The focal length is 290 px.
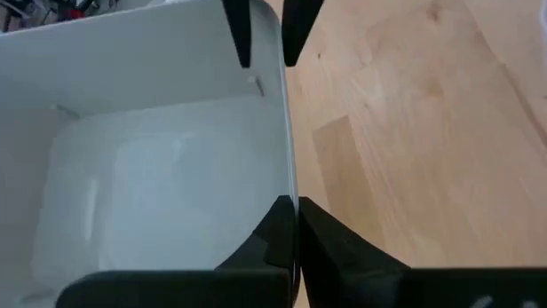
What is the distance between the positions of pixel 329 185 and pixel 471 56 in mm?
182

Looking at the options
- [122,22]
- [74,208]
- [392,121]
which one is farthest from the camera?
[392,121]

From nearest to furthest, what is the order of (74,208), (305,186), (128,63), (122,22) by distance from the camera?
1. (122,22)
2. (128,63)
3. (74,208)
4. (305,186)

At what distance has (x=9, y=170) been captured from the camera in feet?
0.640

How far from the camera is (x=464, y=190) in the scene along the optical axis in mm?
244

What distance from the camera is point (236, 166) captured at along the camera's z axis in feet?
0.611

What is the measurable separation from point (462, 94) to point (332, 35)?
0.557 ft

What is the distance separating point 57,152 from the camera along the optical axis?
0.221m

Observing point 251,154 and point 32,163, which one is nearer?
point 251,154

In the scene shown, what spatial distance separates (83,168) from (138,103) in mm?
65

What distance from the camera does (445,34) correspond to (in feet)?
0.914

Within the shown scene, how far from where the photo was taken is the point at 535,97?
0.228 metres

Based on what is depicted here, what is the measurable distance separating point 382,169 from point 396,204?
0.038 m

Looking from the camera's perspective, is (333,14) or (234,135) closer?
(234,135)

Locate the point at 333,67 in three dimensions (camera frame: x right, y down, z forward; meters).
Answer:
(0.073, -0.105, 0.351)

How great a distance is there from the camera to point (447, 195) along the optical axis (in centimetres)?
25.2

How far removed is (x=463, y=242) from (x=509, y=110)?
116 mm

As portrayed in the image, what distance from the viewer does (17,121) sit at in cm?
20.1

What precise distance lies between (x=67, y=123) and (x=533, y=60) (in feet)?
1.242

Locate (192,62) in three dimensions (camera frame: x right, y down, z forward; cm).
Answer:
(-4.9, -5.5, 17.2)

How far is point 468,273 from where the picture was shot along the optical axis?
35 millimetres

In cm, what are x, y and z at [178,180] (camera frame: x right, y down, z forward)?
(-6.4, 1.8, 19.3)
